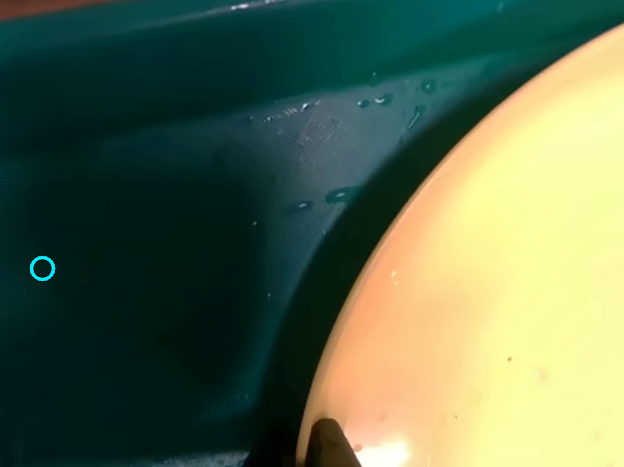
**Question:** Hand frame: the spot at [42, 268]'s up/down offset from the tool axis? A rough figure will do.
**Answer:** up 3 cm

